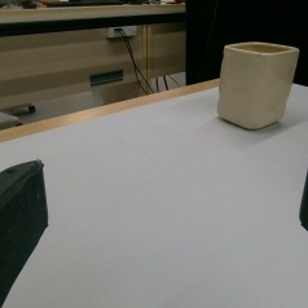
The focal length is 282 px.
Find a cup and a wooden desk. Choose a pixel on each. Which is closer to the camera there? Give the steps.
Cup: pixel (256, 83), depth ≈ 36.6 cm
Wooden desk: pixel (29, 58), depth ≈ 130.8 cm
Comparison: 36.6 < 130.8
Closer to the camera: cup
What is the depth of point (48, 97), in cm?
145.2
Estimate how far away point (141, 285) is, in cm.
19.3
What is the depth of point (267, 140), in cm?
38.0
